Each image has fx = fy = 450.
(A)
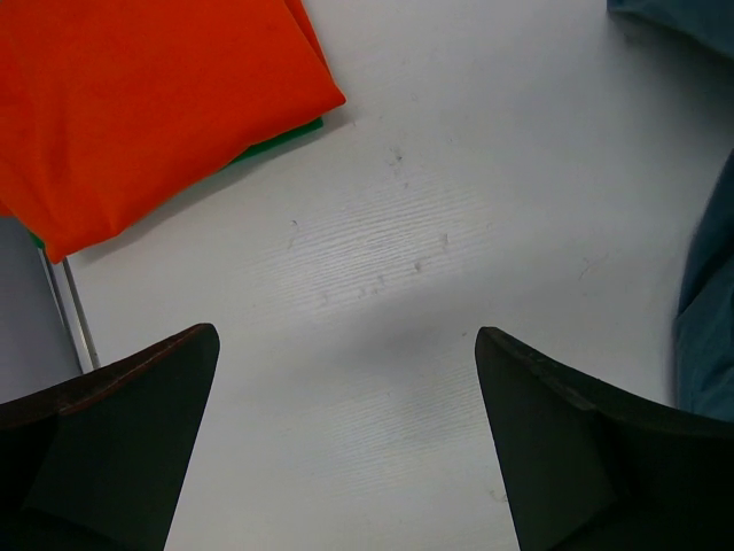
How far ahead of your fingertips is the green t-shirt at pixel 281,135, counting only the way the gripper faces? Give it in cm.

22.2 cm.

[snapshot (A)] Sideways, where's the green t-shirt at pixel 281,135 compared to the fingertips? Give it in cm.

5.8 cm left.

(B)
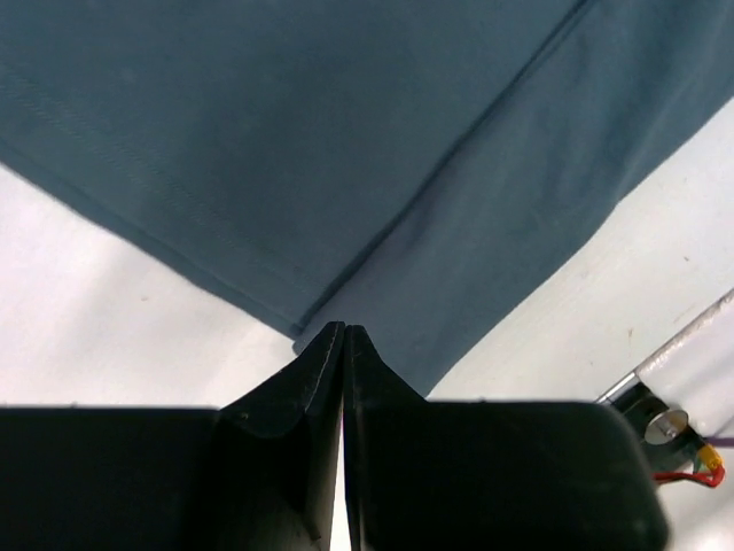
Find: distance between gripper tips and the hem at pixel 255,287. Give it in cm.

6.0 cm.

